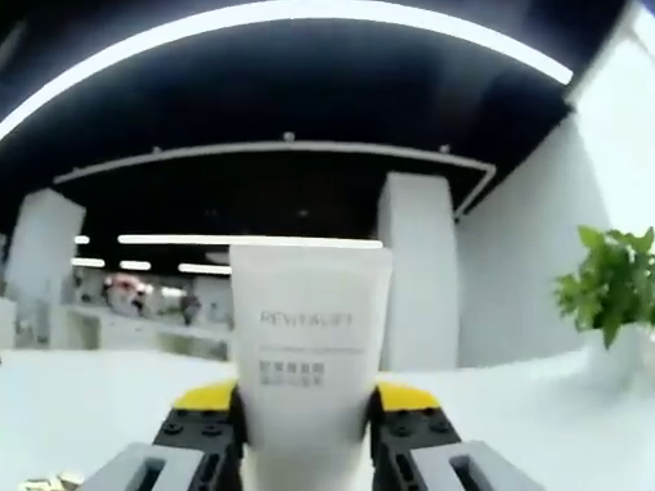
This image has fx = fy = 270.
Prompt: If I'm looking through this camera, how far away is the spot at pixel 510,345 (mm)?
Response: The camera is 2332 mm from the spot at pixel 510,345.

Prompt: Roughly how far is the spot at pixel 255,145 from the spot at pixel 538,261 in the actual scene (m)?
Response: Looks like 3.070 m.

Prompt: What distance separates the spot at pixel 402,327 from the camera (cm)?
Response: Roughly 249.5 cm.

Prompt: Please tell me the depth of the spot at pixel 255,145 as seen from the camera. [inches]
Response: About 103.6 in from the camera.

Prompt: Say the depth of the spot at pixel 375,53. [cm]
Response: Depth: 170.2 cm.

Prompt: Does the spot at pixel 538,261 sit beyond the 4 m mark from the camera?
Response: No.

